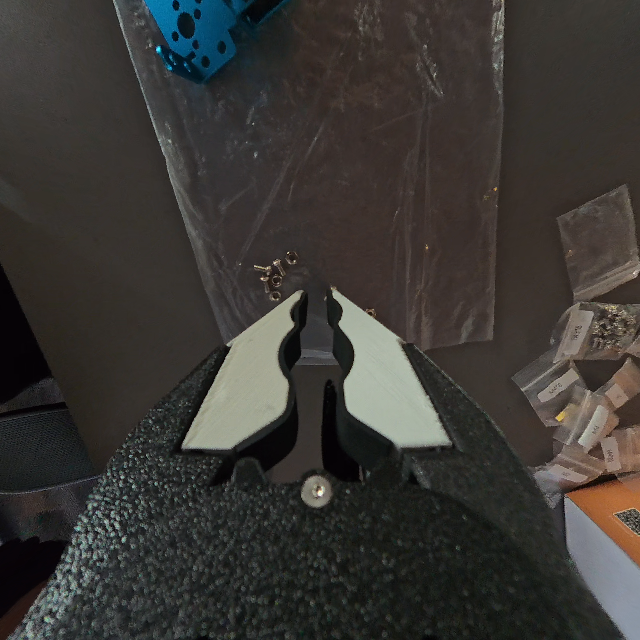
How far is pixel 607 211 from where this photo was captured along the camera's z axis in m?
0.156

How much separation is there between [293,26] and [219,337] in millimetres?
163

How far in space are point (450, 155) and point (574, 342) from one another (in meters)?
0.146

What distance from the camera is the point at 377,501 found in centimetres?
5.0

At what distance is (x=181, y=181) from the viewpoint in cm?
14.3

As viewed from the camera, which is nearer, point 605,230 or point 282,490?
point 282,490

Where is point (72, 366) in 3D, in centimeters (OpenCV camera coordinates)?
(-15.9, 3.0, 17.3)

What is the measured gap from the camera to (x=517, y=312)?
173mm

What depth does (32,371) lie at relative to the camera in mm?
208

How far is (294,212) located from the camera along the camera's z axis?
5.89 inches

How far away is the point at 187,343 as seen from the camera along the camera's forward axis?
0.171 meters

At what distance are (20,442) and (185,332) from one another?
282mm

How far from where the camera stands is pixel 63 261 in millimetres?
153

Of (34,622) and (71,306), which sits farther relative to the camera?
(71,306)

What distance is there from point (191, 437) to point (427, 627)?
0.184 feet

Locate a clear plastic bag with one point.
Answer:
(346, 156)

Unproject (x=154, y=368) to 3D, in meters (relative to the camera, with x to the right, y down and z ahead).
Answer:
(-0.108, 0.032, 0.176)

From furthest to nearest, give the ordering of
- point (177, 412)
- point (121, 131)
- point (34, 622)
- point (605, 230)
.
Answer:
point (605, 230) > point (121, 131) > point (177, 412) > point (34, 622)
